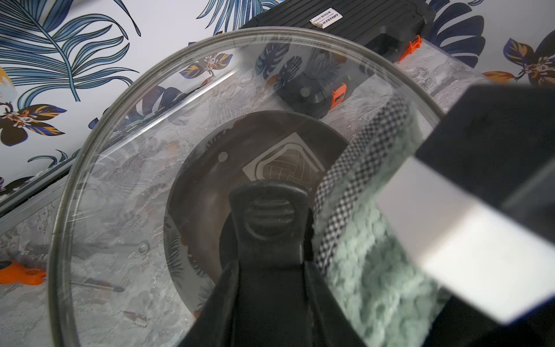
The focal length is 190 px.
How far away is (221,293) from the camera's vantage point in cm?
7.3

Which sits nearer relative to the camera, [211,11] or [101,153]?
[101,153]

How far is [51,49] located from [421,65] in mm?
718

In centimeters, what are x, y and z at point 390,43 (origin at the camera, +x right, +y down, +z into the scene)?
(25.4, -24.6, 41.9)

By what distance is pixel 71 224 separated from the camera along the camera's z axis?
0.14 meters

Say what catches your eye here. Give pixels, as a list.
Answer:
- pot lid [126, 210]
- black handle [268, 210]

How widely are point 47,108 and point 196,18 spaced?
0.31 meters

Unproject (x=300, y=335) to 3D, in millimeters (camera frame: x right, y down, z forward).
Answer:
(10, 58, 69)

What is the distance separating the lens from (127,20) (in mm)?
327

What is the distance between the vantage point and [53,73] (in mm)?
314

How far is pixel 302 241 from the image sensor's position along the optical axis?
8.6 centimetres

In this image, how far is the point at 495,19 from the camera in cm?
42.6

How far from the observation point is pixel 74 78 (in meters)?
0.34

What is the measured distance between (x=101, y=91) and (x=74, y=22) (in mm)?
120

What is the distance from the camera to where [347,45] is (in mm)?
156

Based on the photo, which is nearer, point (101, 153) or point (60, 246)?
point (60, 246)

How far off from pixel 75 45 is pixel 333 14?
1.610ft

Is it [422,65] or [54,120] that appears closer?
[54,120]
